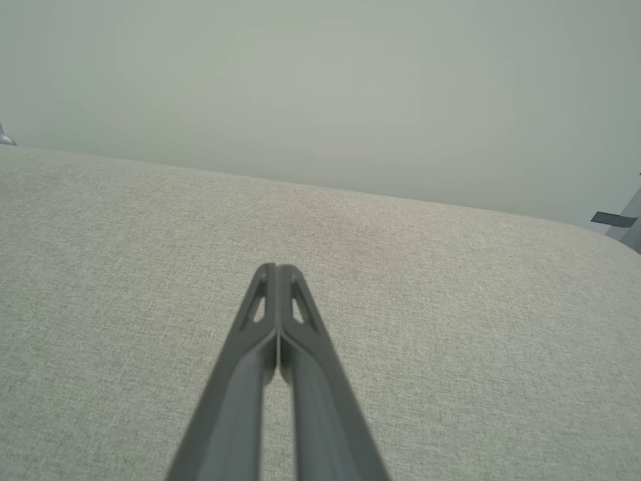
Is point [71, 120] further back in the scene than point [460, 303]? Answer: Yes
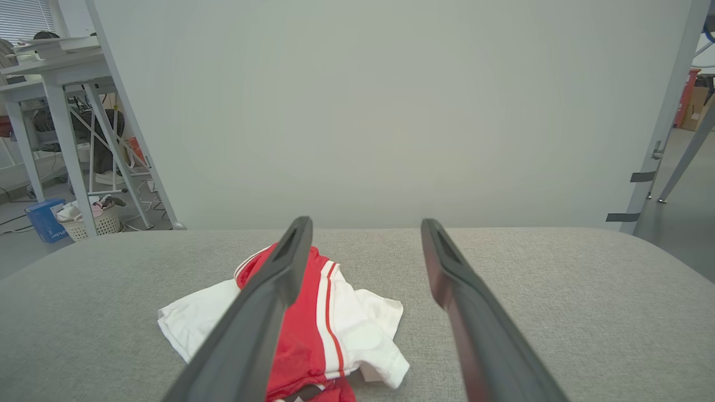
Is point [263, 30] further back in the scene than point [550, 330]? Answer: Yes
